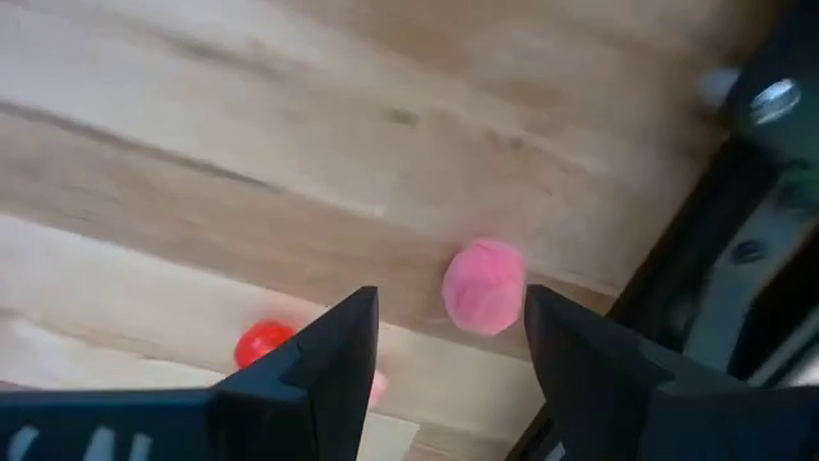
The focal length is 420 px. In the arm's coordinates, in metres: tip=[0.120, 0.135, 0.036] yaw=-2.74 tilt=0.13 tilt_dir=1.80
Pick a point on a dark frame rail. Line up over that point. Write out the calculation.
Dark frame rail: at (717, 275)
Where the gripper would land: (449, 216)
Gap right in the picture ≈ 0.087 m
Gap up in the picture ≈ -0.009 m
Picture right, in the arm's axes = (cos(yaw), sin(yaw)) = (cos(-2.74), sin(-2.74)) = (-0.920, -0.391)
Picture up, in the arm's axes = (-sin(yaw), cos(yaw)) = (0.391, -0.920)
Move = gap right · picture right + gap up · picture up = 0.087 · (-0.920, -0.391) + (-0.009) · (0.391, -0.920) = (-0.084, -0.026) m
Goal = tip + move = (0.120, 0.135) + (-0.084, -0.026) = (0.036, 0.109) m
Distance to move = √((-0.084)² + (-0.026)²) = 0.088 m
Lined up before moving (within 0.02 m)? 0.088 ≥ 0.02, so no
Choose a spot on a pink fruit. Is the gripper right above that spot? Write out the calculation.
Pink fruit: at (484, 284)
Where the gripper would land: (449, 216)
Gap right in the picture ≈ 0.013 m
Gap up in the picture ≈ -0.022 m
Picture right, in the arm's axes = (cos(yaw), sin(yaw)) = (cos(-2.74), sin(-2.74)) = (-0.920, -0.391)
Picture up, in the arm's axes = (-sin(yaw), cos(yaw)) = (0.391, -0.920)
Move = gap right · picture right + gap up · picture up = 0.013 · (-0.920, -0.391) + (-0.022) · (0.391, -0.920) = (-0.021, 0.015) m
Goal = tip + move = (0.120, 0.135) + (-0.021, 0.015) = (0.099, 0.150) m
Distance to move = √((-0.021)² + 0.015²) = 0.026 m
Lined up (within 0.02 m)? 0.026 ≥ 0.02, so no
